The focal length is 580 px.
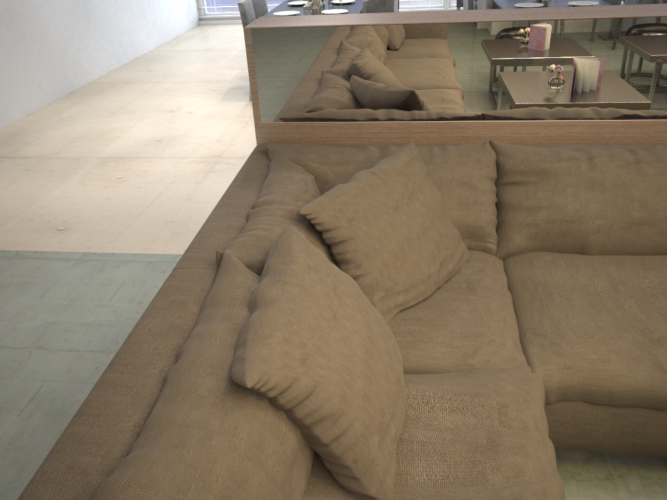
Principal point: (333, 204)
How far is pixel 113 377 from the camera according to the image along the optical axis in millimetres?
990

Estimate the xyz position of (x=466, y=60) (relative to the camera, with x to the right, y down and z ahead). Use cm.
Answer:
(42, -46, 183)

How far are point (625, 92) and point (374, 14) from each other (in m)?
0.85

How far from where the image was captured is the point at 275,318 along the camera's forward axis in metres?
1.02

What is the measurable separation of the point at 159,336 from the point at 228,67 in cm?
509

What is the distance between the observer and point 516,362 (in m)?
1.33

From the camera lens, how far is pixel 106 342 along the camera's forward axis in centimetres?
205

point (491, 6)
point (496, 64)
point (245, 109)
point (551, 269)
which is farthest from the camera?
point (245, 109)

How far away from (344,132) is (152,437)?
132cm

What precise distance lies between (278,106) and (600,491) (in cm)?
146

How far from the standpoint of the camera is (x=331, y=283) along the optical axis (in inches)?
46.1

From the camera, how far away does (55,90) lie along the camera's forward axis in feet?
16.5

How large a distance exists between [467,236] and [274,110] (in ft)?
2.56

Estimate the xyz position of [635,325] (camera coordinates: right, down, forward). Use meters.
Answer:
(0.73, 0.29, 1.38)

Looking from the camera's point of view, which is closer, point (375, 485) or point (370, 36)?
point (375, 485)

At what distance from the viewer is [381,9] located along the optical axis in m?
4.38

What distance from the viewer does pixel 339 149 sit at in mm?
1821

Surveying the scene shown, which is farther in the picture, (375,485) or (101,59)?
(101,59)

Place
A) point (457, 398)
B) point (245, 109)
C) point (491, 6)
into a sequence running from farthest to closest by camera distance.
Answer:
1. point (245, 109)
2. point (491, 6)
3. point (457, 398)

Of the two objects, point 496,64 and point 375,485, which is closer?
point 375,485

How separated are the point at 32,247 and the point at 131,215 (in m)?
0.47

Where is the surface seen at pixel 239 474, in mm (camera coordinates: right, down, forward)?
(-137, 392, 838)

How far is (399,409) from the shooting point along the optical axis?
1.11 meters
